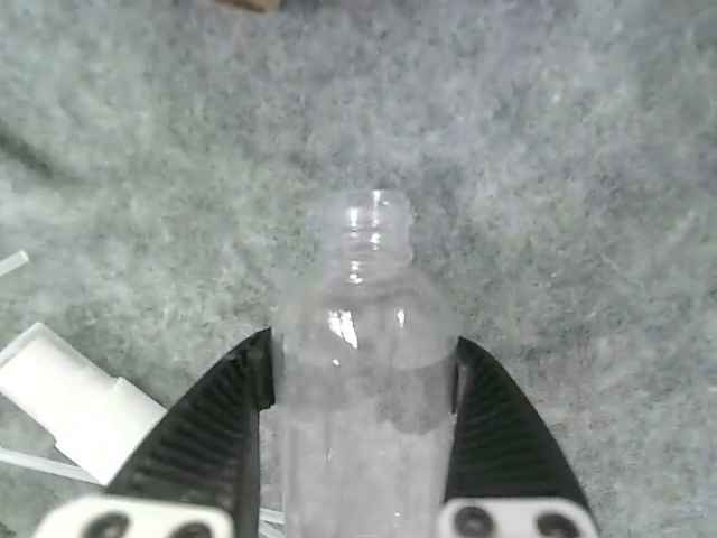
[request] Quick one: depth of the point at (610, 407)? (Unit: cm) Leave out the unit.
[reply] 15.5
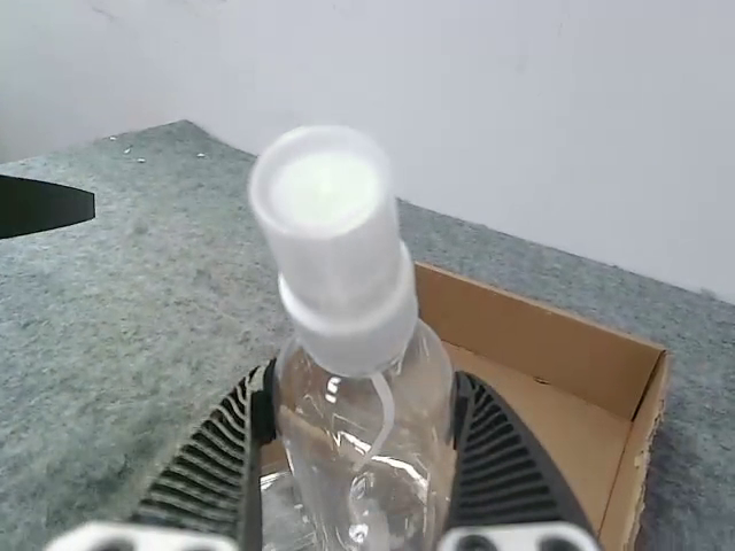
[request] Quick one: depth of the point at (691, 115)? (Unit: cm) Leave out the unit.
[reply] 37.3
